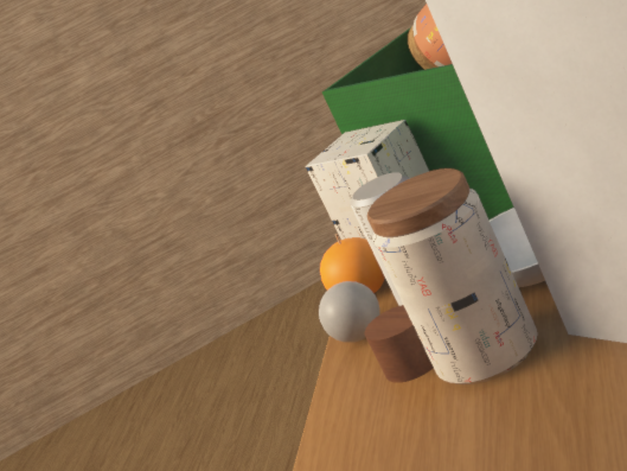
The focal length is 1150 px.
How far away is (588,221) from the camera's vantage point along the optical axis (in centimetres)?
77.7

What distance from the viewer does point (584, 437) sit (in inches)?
29.17

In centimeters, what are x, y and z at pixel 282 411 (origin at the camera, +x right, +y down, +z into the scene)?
(-7.8, 44.7, 292.6)

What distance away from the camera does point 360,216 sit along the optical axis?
93.7 cm

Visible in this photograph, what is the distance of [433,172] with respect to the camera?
0.869m

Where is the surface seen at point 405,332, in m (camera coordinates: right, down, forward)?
(0.073, 0.077, 0.901)

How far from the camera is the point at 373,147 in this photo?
1.062m

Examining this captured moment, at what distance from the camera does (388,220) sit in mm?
822

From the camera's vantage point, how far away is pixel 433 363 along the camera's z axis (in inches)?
34.66

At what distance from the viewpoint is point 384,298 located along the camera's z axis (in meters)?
1.080

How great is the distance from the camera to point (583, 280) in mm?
817

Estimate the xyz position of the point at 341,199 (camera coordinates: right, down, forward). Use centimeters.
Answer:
(2.8, -3.4, 110.4)
